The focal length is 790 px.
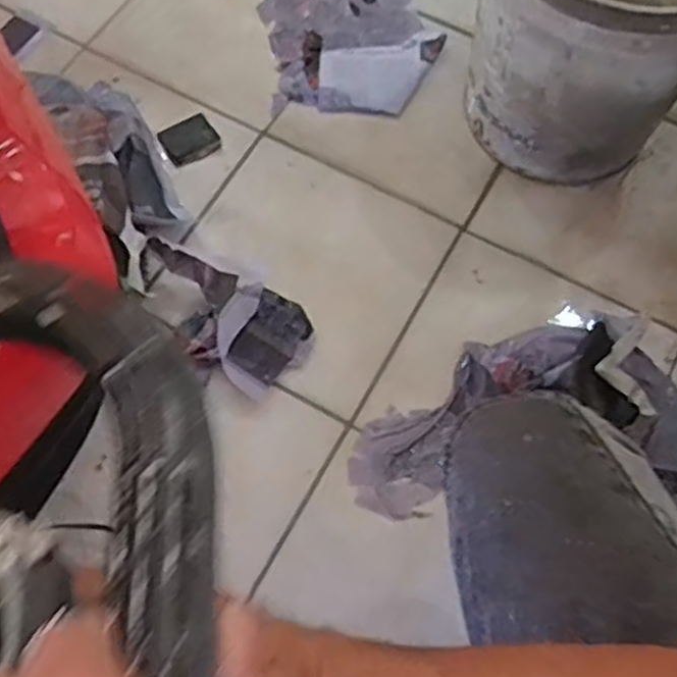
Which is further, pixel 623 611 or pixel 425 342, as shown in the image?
pixel 425 342

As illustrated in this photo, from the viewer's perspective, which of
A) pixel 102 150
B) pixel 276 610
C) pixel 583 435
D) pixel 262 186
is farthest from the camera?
pixel 262 186

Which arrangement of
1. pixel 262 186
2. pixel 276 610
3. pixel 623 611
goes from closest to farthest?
1. pixel 623 611
2. pixel 276 610
3. pixel 262 186

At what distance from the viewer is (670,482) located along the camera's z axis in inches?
35.02

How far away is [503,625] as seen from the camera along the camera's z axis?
1.801 feet

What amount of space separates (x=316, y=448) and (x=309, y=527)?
0.09 m

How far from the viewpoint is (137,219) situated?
3.158 feet

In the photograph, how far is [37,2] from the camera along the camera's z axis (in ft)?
3.70

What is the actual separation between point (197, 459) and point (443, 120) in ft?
3.03

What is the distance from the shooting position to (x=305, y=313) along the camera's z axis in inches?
36.89

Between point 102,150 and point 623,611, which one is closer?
point 623,611

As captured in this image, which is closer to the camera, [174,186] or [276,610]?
[276,610]

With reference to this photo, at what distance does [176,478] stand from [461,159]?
0.90 meters

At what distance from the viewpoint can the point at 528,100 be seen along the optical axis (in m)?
0.92

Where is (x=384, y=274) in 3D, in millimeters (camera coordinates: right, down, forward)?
(57, -80, 980)

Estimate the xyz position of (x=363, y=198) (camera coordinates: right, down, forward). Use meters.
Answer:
(0.032, -0.180, 1.007)

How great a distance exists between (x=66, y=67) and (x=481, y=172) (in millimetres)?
597

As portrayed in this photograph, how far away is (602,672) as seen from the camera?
14.97 inches

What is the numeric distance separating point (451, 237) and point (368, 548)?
404mm

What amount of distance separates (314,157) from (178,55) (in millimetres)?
264

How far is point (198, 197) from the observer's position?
3.320ft

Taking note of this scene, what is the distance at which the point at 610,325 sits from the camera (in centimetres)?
95.2

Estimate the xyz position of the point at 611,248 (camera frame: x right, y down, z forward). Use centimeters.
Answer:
(34.6, -11.5, 100.0)
